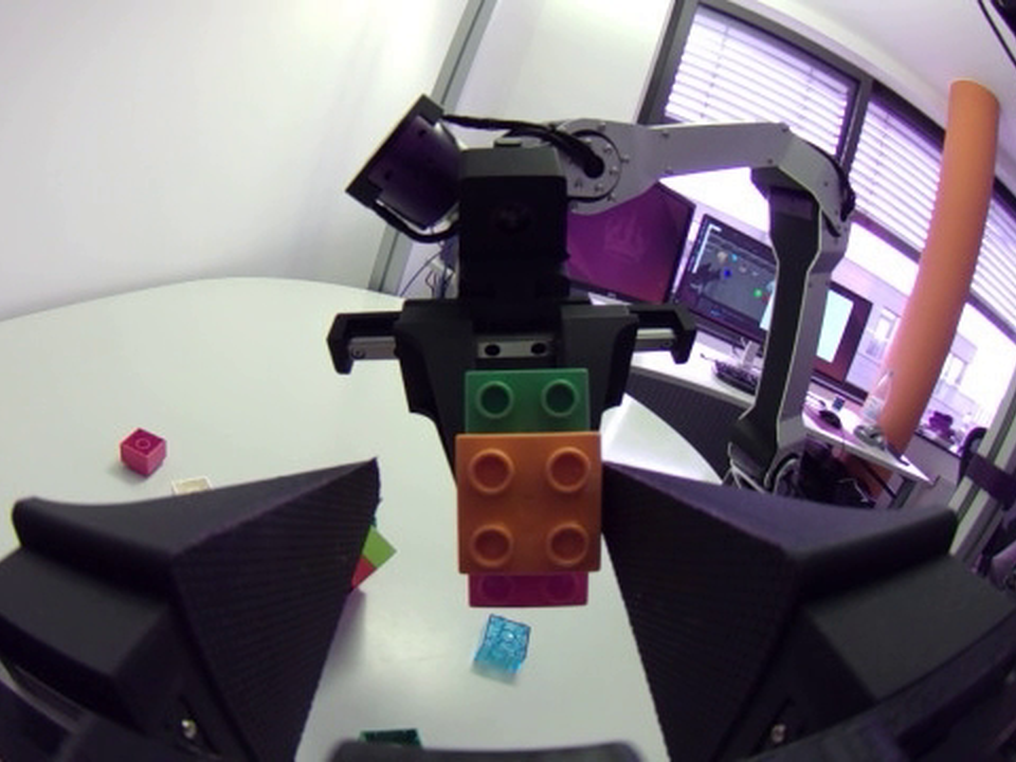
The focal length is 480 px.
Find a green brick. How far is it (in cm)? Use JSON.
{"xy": [519, 401], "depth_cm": 12.1}
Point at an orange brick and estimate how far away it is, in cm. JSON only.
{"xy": [530, 475], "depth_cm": 10.2}
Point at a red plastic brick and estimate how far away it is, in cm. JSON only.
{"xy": [144, 445], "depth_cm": 33.1}
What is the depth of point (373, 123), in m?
1.121
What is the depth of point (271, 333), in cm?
66.8
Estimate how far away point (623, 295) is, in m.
1.539
